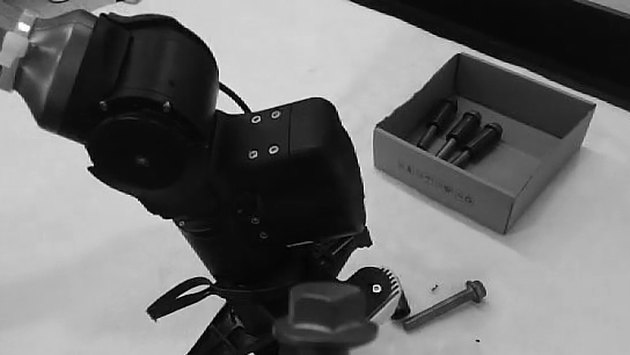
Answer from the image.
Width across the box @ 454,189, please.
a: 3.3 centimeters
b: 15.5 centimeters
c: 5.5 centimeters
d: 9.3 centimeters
b: 15.5 centimeters
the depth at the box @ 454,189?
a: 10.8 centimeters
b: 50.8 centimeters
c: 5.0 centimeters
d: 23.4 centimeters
b: 50.8 centimeters
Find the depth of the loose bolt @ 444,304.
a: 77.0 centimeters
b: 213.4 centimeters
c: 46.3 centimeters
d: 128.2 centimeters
c: 46.3 centimeters
